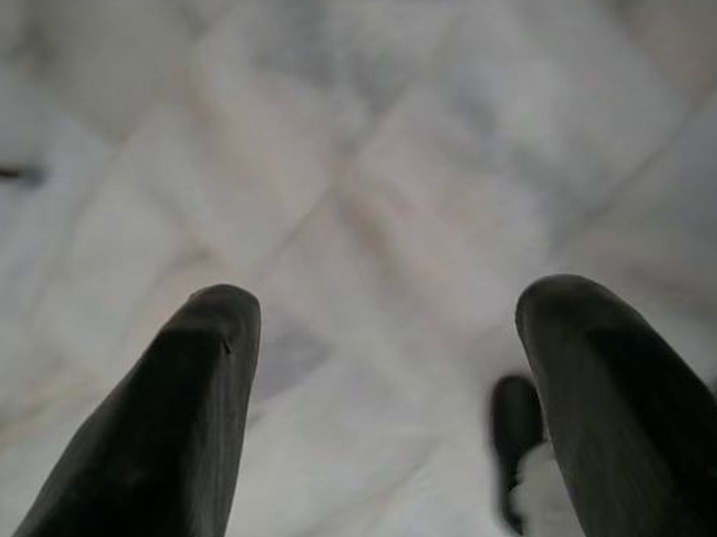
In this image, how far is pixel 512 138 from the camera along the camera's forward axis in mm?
651

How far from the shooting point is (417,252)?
0.66 metres

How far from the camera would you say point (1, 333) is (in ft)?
2.73

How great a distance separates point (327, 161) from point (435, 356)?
0.28 m

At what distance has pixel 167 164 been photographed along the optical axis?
0.80 meters

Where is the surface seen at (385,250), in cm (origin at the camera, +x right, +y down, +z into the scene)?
(3.5, -2.2, 67.0)

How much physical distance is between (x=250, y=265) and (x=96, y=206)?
297mm

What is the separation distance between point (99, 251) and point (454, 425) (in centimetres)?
58.4

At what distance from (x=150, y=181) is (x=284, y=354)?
348 millimetres

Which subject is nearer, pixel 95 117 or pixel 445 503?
pixel 445 503

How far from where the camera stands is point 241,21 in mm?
786

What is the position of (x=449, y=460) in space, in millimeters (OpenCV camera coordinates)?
(114, 241, 658)

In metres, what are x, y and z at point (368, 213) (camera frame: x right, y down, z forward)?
(0.014, -0.069, 0.674)

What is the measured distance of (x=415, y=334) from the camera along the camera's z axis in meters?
0.66

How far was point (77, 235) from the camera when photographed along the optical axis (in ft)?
2.69

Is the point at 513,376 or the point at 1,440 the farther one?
the point at 1,440

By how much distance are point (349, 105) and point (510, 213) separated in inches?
9.73

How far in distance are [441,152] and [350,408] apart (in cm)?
34.3

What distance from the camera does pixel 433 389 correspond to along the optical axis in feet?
2.17

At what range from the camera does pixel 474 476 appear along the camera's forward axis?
65.4 centimetres

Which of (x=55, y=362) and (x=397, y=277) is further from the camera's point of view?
(x=55, y=362)
